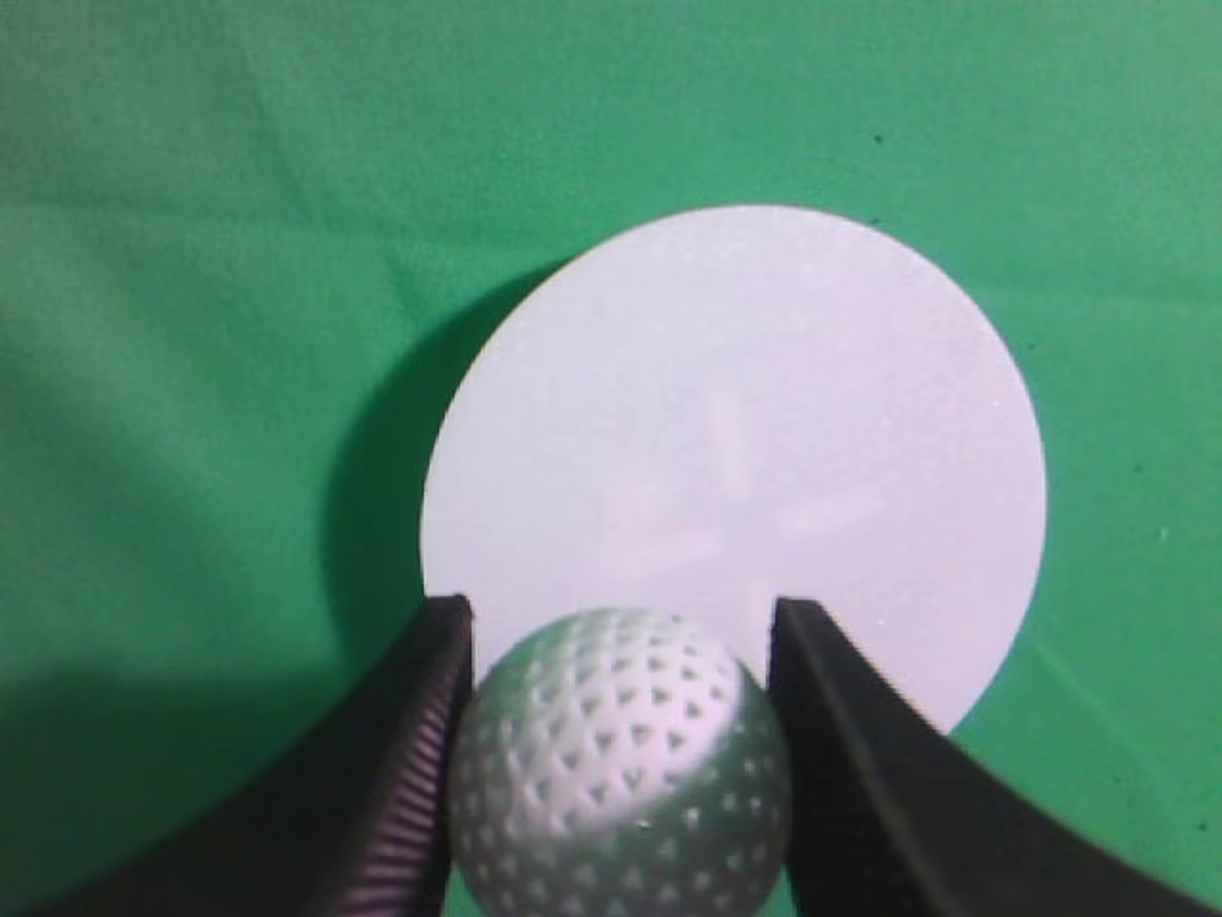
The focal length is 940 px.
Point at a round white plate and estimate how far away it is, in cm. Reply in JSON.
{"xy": [764, 423], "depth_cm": 17.7}
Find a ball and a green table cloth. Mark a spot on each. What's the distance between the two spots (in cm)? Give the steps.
Ball: pixel (621, 767), depth ≈ 9.0 cm
Green table cloth: pixel (193, 287), depth ≈ 18.0 cm
Offset in the image plane ≈ 10.0 cm
Depth offset = 18.0 − 9.0 = 9.0 cm
Straight-line distance = √(offset in the image plane² + depth offset²) = √(10.0² + 9.0²) = 13.5 cm
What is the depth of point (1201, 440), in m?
0.184
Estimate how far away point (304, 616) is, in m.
0.185
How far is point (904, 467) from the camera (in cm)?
18.0
